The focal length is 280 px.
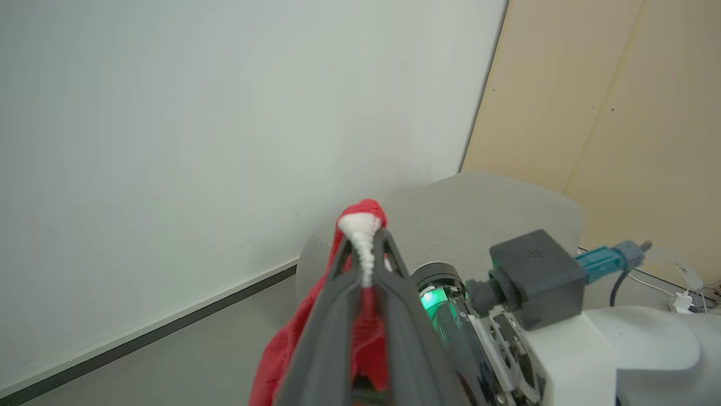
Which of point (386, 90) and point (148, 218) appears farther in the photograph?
point (386, 90)

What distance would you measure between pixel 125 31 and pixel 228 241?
1.663ft

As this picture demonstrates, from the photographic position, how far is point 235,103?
0.650 metres

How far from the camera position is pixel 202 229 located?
70.0 centimetres

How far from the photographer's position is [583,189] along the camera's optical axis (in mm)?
1117

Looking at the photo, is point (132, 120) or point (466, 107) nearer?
point (132, 120)

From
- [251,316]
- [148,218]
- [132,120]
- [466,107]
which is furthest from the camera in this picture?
[466,107]

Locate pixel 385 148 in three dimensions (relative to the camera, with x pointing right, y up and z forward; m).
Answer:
(0.100, 0.281, 1.146)

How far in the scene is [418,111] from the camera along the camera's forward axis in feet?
3.994

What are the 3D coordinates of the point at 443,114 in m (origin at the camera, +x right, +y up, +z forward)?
(0.407, 0.503, 1.367)

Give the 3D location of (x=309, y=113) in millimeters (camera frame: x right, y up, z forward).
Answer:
(-154, 304, 814)

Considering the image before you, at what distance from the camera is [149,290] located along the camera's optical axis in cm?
65.2

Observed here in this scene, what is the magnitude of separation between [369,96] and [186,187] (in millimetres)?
658

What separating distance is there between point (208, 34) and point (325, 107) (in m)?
0.363

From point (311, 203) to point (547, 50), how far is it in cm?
108.0

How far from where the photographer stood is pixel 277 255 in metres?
0.925

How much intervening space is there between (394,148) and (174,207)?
0.854m

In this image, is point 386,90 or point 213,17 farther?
point 386,90

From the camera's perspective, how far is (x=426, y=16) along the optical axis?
1019mm

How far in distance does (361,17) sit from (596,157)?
3.285 ft

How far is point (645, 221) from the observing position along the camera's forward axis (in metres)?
0.976

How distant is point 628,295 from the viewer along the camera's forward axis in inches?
47.35

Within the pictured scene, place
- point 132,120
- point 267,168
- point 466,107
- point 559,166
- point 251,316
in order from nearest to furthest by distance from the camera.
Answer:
point 132,120 → point 267,168 → point 251,316 → point 559,166 → point 466,107
